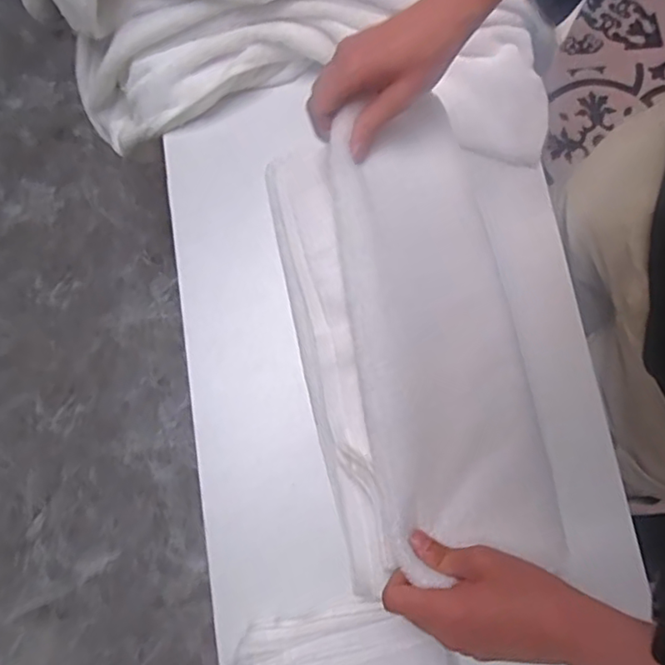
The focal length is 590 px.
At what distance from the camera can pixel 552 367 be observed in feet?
2.03

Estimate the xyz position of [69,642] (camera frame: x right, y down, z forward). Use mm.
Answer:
(-543, 641, 1224)

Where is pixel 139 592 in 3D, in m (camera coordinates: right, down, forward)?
(-0.405, 0.546, 1.244)

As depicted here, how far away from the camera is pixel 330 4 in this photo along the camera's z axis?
1.992ft

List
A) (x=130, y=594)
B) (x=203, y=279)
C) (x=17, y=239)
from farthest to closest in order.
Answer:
(x=17, y=239) > (x=130, y=594) > (x=203, y=279)

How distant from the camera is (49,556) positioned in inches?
50.05

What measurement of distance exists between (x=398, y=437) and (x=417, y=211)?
0.19 meters

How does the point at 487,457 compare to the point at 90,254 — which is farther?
the point at 90,254

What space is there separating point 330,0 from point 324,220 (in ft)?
0.79

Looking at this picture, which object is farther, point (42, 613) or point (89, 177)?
point (89, 177)

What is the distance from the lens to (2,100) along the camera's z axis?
1534mm

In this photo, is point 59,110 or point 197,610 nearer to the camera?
point 197,610

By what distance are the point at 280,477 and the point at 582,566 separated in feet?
0.95

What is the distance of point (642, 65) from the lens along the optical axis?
1.52 meters

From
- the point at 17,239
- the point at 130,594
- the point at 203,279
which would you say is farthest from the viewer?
the point at 17,239

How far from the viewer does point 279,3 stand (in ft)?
1.97

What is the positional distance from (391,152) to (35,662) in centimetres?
128.6

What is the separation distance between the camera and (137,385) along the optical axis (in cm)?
136.0

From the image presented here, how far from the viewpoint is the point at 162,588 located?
124.8cm

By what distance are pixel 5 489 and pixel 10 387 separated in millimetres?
226

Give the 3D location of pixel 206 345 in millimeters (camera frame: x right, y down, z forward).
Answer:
(-131, 13, 613)

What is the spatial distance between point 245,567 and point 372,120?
415mm

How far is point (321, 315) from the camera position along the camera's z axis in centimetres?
53.6
